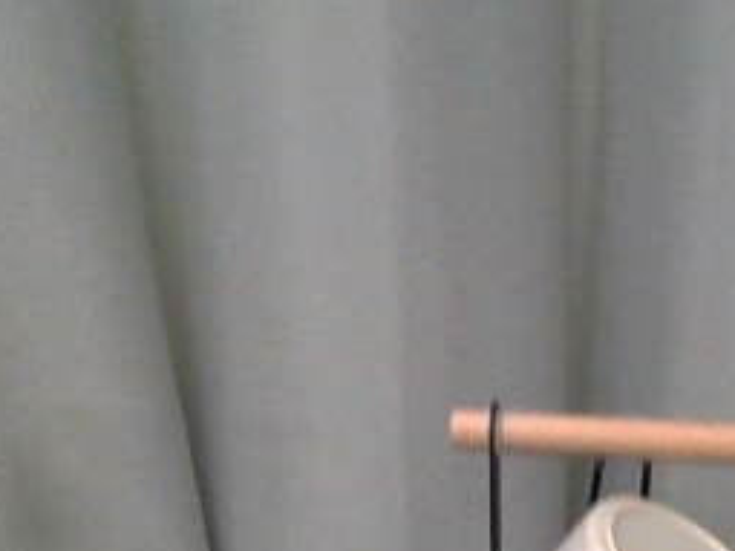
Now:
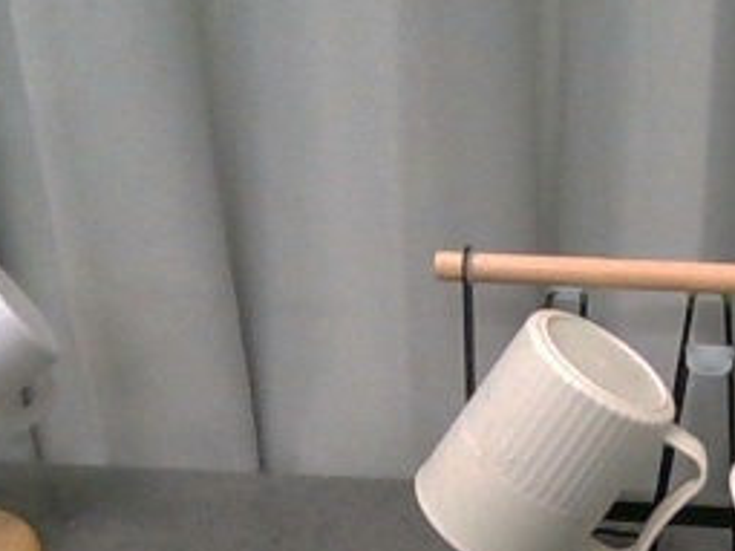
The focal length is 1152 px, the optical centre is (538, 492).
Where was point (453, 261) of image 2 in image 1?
[477, 424]
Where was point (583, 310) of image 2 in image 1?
[646, 482]
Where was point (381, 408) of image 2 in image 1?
out of view
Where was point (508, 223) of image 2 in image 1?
[535, 334]
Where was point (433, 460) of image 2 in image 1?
out of view
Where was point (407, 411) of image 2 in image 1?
out of view
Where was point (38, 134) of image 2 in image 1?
out of view
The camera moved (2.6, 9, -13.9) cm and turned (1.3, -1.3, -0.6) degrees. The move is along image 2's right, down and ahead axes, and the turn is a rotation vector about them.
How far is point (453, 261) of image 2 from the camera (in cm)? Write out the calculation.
Match in image 1: (477, 424)
Lens distortion: small
With the camera's turn undone = (477, 424) rotated by (-1.3, 1.3, 0.6) degrees = (504, 450)
Disparity in y = 450 - 261 = 189 px
Pixels from centre = 450 - 492 = -42 px
Depth = (focal length * move down - pixels from centre * move ahead) / disparity = (1152 * 9 - (-42) * (-13.9)) / 189 = (10368 - 583.8) / 189 = 9784.2 / 189 = 51.8 cm
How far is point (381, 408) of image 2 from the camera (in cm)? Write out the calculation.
Match in image 1: out of view, so can't triangulate
Depth ≈ 68.5 cm
